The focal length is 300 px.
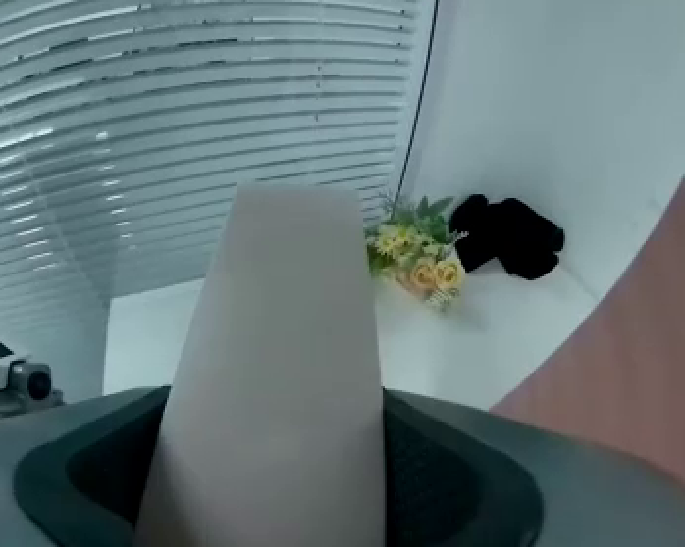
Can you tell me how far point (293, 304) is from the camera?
0.095 metres

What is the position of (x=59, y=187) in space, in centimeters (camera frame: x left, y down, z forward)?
(34.1, -10.1, 25.1)

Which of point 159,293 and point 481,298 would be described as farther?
point 481,298

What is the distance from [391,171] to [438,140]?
95 millimetres

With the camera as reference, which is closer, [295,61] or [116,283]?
[295,61]

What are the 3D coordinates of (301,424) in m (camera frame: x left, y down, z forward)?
(0.010, 0.041, 0.077)

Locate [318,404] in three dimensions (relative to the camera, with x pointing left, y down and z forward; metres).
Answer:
(0.006, 0.037, 0.081)

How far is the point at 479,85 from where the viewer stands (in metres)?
0.424

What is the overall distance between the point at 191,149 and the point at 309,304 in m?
0.329

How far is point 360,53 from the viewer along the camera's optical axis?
351 millimetres

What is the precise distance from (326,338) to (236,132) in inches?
13.41

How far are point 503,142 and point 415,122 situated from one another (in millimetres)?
233

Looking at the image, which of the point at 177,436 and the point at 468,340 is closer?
the point at 177,436

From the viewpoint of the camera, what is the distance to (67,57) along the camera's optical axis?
17.3 centimetres

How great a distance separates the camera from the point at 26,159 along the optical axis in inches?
8.12

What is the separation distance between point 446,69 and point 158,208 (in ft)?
1.511

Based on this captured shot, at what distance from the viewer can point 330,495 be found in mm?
68

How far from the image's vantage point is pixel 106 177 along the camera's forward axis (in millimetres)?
280

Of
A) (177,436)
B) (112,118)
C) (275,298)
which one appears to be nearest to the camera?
(177,436)

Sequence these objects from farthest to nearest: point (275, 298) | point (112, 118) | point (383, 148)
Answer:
point (383, 148), point (112, 118), point (275, 298)

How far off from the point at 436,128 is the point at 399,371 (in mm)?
366

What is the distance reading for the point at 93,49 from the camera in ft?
0.605

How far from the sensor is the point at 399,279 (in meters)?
0.473
